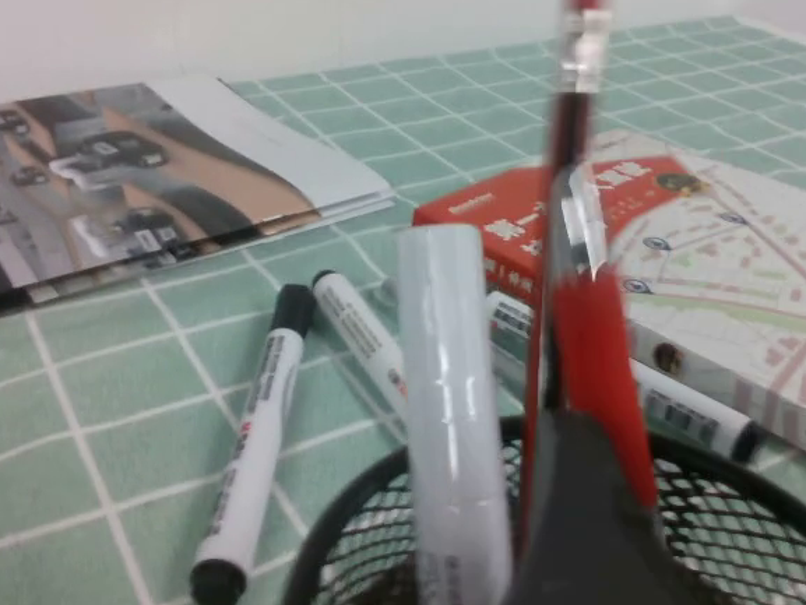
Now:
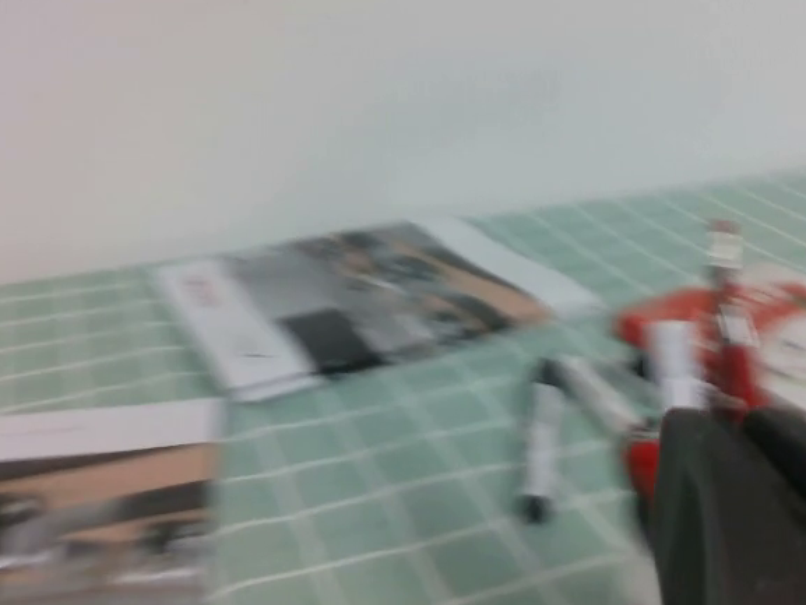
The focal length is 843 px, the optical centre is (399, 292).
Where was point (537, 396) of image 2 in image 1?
[274, 349]
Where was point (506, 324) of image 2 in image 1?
[244, 232]
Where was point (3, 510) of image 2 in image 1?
out of view
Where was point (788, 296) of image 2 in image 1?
[651, 175]
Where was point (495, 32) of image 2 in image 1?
out of view
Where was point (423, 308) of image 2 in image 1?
[119, 210]
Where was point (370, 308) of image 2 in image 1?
[34, 212]
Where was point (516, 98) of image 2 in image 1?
out of view
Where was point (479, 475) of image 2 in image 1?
[147, 507]
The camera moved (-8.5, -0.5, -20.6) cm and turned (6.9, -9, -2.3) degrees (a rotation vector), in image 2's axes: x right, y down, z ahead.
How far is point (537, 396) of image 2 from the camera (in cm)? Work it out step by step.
Same point in image 1: (274, 349)
Lens distortion: small
Without the rotation = (274, 349) rotated by (-6.9, 9, 2.3) degrees = (402, 449)
Parallax in x = 402 − 537 = -135 px
Pixels from centre = 402 − 399 = 3 px
Depth = (focal length × move right − pixels from centre × move ahead) ÷ parallax = (843 × (-8.5) − 3 × (-20.6)) ÷ (-135) = (-7165.5 − (-61.8)) ÷ (-135) = -7103.7 ÷ (-135) = 52.6 cm
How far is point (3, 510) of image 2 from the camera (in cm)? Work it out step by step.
Same point in image 1: out of view, so can't triangulate
Estimated depth ≈ 44.2 cm
